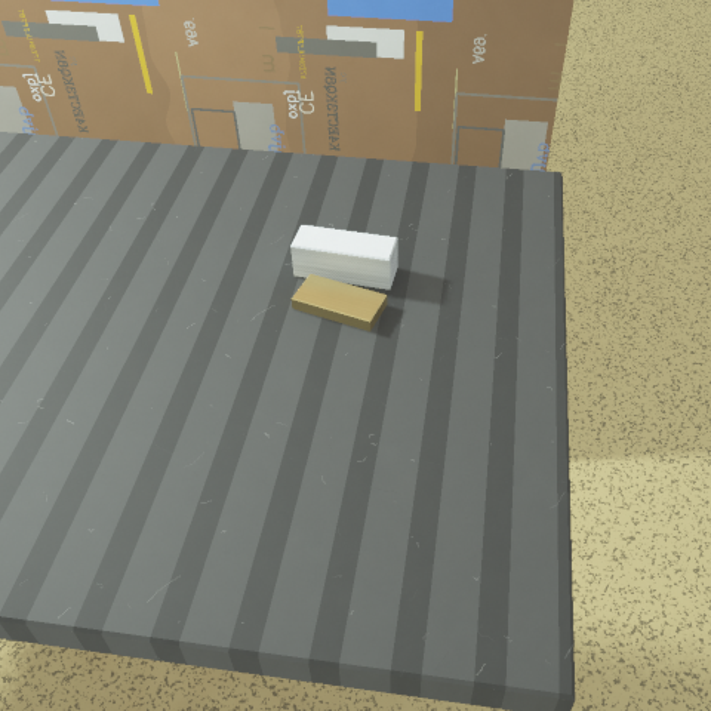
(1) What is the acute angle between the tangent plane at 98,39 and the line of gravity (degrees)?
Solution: 0°
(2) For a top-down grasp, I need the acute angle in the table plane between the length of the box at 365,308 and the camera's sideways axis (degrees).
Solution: 25°
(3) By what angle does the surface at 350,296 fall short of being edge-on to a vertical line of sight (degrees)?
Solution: 90°
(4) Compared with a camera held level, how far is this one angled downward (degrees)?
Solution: 46°
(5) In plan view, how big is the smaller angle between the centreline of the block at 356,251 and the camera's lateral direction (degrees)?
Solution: 14°
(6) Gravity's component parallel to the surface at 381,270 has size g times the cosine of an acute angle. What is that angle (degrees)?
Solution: 0°
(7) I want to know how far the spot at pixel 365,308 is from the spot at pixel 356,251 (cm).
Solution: 5 cm
